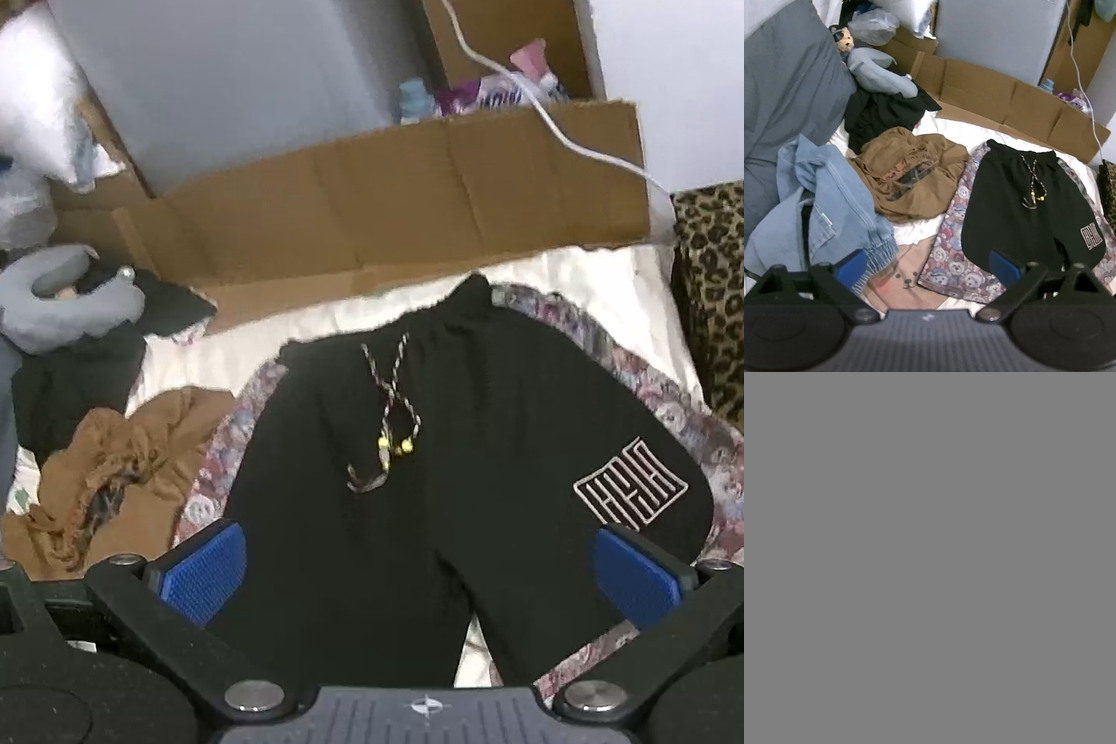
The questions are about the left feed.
Find the distance between pixel (493, 336) and the camera.
Answer:
~26.3 inches
Distance from camera to pixel (572, 13): does it exceed 71 inches?
Answer:
No
Has pixel (449, 590) got more than 39 inches of space between it and the camera?
Answer:
No
distance from camera to pixel (471, 29)?
Answer:
~33.8 inches
Find which of pixel (637, 311) and pixel (349, 90) lies farther from the camera.
Answer:
Pixel (349, 90)
